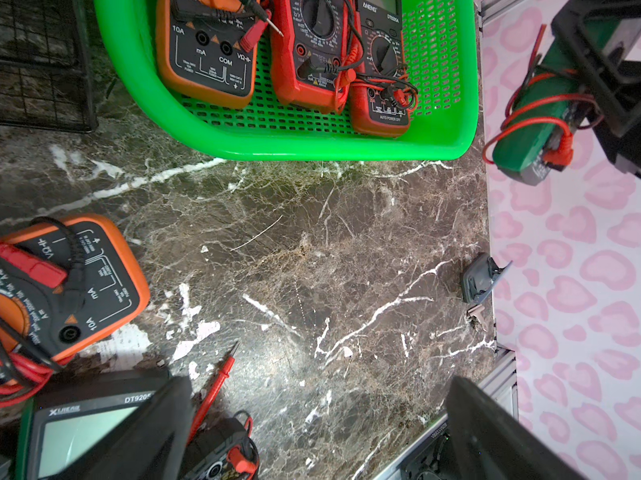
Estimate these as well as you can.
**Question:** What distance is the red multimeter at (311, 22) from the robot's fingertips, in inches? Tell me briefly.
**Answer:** Right now, the red multimeter at (311, 22) is 11.0 inches from the gripper tips.

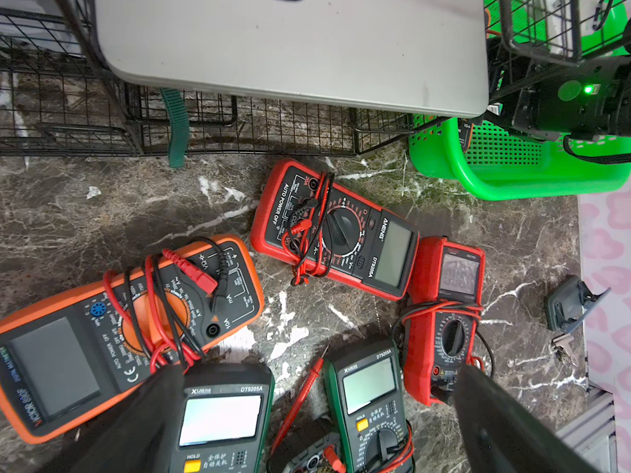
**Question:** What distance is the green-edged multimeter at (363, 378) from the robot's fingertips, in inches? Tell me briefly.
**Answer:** Right now, the green-edged multimeter at (363, 378) is 9.5 inches from the gripper tips.

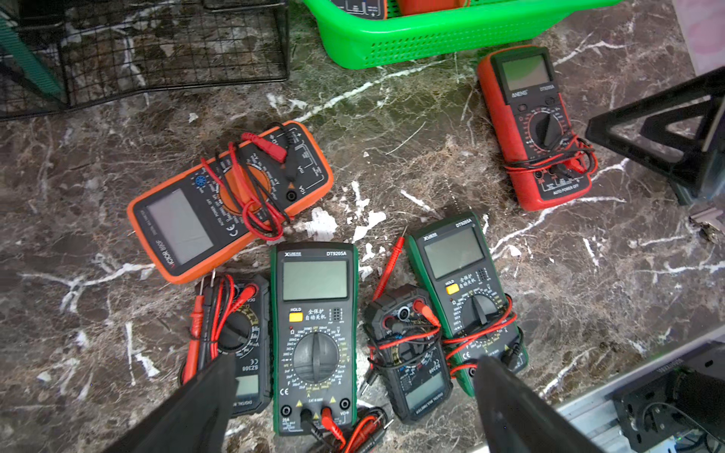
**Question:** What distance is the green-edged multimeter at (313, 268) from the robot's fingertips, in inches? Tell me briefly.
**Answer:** Right now, the green-edged multimeter at (313, 268) is 6.3 inches from the gripper tips.

